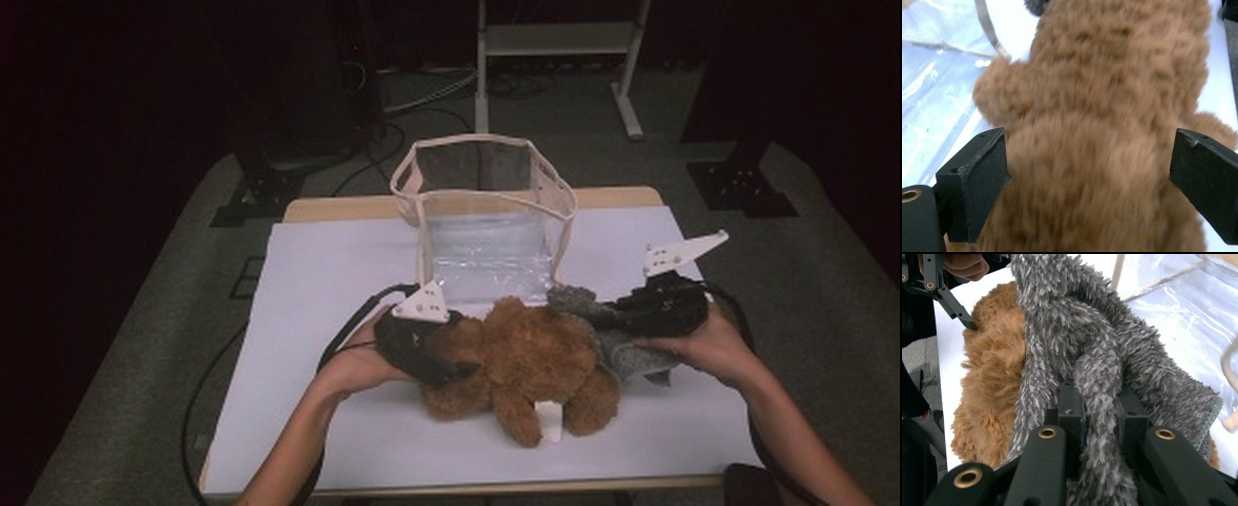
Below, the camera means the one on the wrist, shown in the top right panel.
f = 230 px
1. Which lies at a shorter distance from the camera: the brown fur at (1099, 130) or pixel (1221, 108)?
the brown fur at (1099, 130)
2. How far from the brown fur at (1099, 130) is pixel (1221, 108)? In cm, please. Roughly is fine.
21 centimetres
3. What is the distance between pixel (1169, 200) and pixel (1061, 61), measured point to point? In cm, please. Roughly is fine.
11 centimetres
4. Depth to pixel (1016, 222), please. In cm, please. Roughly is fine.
10 centimetres
